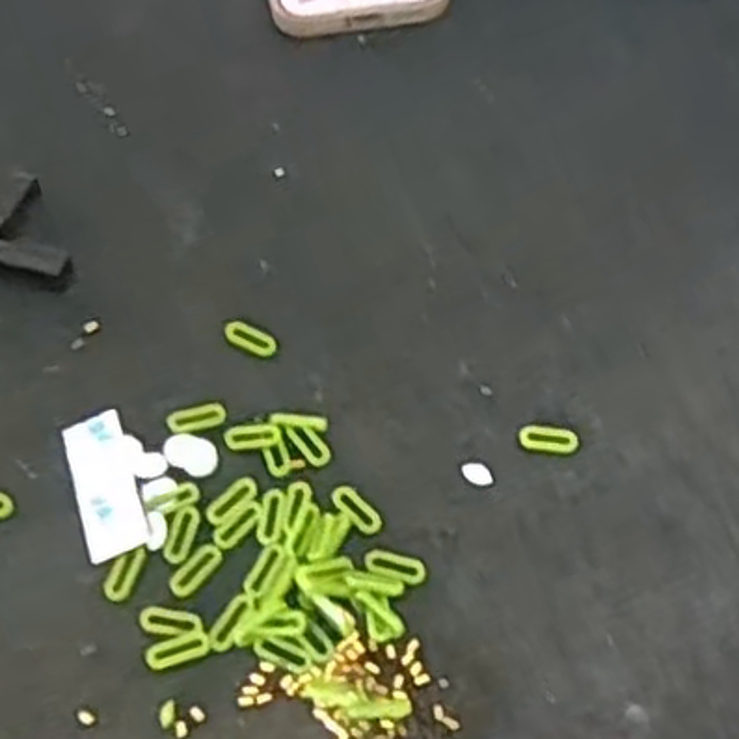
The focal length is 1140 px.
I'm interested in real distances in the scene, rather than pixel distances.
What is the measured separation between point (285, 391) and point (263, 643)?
8.9 centimetres

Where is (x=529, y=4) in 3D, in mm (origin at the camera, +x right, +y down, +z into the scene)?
(70, -160, 496)

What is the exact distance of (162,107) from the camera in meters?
0.470

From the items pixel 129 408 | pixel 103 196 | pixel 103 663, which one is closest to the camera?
pixel 103 663

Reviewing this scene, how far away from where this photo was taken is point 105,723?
341 mm

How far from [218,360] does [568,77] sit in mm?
192

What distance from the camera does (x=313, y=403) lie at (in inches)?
15.66

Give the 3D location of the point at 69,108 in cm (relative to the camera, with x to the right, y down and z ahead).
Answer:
(-12.2, -10.6, 46.4)

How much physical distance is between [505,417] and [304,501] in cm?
7.6

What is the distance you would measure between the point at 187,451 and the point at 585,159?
19.5 centimetres

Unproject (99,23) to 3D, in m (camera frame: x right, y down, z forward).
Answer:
(-0.117, -0.151, 0.495)

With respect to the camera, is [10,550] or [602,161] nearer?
[10,550]

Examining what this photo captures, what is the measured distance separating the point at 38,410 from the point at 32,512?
38 millimetres

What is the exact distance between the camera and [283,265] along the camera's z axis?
0.427m

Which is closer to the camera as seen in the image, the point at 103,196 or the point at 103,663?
the point at 103,663

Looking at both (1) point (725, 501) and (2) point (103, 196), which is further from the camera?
(2) point (103, 196)

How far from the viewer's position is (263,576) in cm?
36.4

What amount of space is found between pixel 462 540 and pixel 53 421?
0.478ft

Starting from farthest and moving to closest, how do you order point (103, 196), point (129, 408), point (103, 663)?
point (103, 196)
point (129, 408)
point (103, 663)

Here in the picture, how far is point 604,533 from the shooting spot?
373mm

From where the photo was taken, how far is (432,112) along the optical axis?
1.495 feet

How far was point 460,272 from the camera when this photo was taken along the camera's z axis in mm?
422

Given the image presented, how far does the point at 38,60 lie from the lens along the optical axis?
1.579 feet
